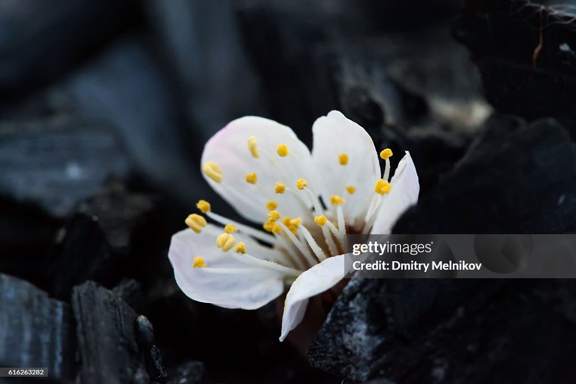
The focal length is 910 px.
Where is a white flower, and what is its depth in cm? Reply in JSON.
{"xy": [286, 213], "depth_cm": 9.2}
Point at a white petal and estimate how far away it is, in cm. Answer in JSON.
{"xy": [264, 166], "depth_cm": 9.2}
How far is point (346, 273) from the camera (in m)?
0.079
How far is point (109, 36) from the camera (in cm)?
13.4
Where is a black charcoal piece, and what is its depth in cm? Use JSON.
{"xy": [106, 338], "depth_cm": 7.5}
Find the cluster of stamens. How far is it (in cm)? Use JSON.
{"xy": [289, 226], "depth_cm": 8.7}
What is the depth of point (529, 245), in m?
0.075
